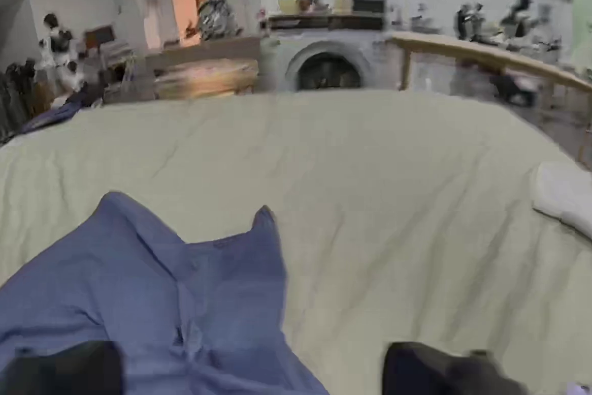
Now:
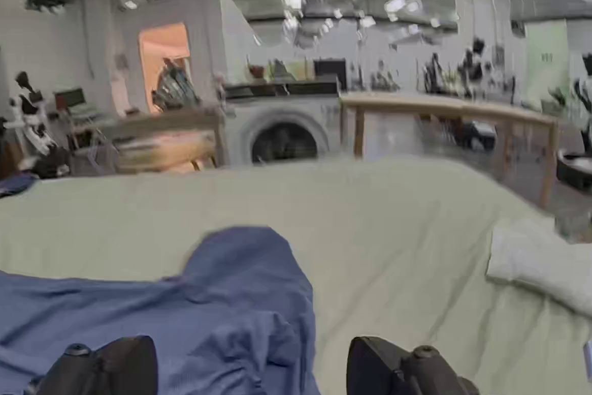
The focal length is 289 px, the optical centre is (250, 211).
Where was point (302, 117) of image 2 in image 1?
[347, 50]
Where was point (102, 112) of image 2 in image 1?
[135, 47]
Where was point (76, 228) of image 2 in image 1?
[133, 145]
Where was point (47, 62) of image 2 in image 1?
[74, 3]
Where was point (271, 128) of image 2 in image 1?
[315, 59]
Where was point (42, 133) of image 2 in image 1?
[73, 71]
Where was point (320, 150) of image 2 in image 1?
[364, 82]
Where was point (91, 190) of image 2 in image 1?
[140, 113]
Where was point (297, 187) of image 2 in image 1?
[351, 111]
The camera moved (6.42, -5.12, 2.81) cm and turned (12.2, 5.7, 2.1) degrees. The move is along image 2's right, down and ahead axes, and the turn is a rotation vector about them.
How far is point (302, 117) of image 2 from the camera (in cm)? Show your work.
Same point in image 1: (347, 50)
Lens distortion: too large to triangulate
Depth by eye ≈ 137.9 cm
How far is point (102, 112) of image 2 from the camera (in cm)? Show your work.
Same point in image 1: (135, 47)
Lens distortion: too large to triangulate
Depth by eye ≈ 538.7 cm
